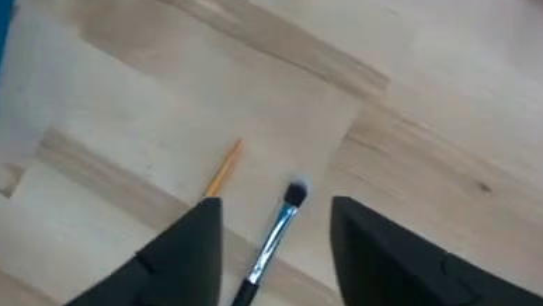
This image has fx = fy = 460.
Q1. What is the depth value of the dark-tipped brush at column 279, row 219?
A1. Measured from the camera, the dark-tipped brush at column 279, row 219 is 9in away.

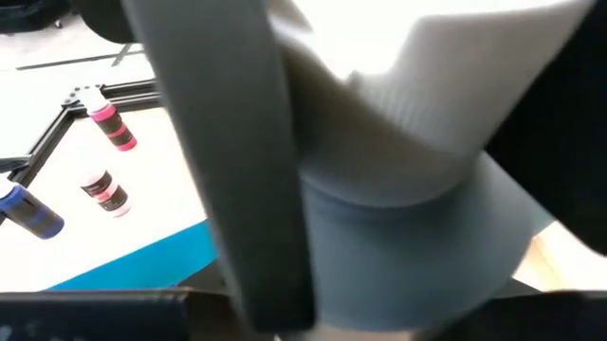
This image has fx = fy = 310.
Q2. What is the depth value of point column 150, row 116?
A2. Measured from the camera, point column 150, row 116 is 21in away.

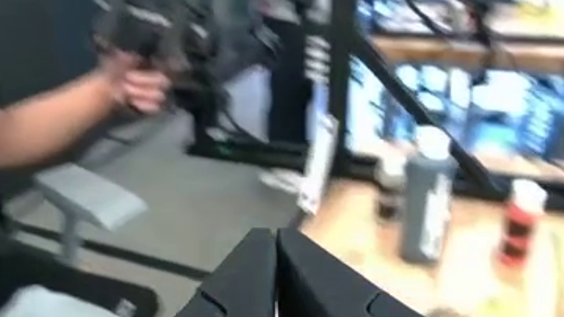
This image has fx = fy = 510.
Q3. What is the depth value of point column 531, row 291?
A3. Measured from the camera, point column 531, row 291 is 23in away.

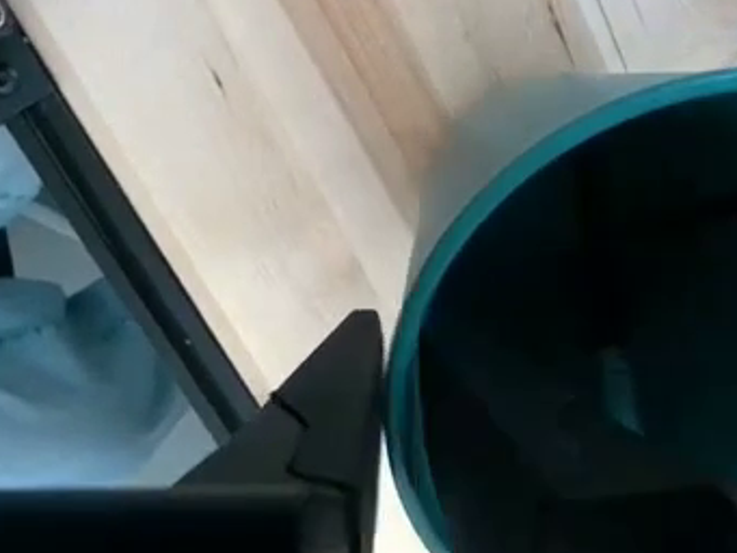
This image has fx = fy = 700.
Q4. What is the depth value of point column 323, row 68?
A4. Measured from the camera, point column 323, row 68 is 8in away.

